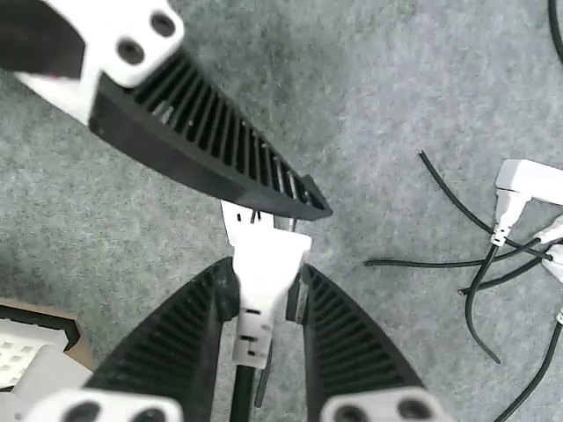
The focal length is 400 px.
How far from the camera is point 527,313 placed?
323 mm

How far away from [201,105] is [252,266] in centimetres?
5.2

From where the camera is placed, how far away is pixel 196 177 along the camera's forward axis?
9.4 cm

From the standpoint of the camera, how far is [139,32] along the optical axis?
7.8 centimetres

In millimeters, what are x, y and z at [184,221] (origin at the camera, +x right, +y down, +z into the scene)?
(-66, 6, 248)

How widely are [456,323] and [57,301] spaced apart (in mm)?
283

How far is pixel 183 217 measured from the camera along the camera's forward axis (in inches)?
9.74

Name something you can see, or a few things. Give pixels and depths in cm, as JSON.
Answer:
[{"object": "white two-prong plug", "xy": [264, 251], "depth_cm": 12.3}]

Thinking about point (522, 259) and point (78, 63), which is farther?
point (522, 259)

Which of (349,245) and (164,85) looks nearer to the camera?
(164,85)

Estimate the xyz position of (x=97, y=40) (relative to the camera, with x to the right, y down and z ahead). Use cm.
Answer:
(-3.6, -3.2, 7.4)

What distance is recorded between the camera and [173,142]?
84 millimetres

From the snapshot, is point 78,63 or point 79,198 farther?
point 79,198

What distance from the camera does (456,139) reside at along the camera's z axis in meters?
0.267

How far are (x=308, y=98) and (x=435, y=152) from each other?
9.5cm

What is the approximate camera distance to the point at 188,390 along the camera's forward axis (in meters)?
0.080

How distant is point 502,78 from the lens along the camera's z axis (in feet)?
0.856

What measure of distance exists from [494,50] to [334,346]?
242mm
